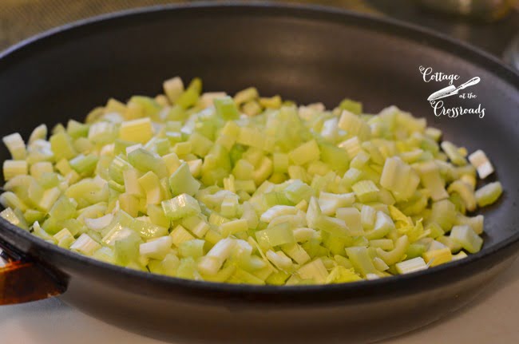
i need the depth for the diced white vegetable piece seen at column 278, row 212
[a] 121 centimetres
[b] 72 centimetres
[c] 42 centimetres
c
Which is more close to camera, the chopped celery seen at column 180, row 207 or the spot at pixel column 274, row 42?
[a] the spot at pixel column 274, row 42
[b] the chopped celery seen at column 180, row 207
b
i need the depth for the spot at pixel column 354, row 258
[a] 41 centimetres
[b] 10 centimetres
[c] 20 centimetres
a
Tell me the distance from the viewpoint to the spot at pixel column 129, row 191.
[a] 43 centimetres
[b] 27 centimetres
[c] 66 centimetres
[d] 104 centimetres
a
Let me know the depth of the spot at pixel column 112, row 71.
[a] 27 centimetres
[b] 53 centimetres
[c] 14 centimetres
b
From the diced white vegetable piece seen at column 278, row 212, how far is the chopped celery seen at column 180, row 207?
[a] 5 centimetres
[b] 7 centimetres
a
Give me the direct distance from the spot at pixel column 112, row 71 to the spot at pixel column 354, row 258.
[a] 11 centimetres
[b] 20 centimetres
b
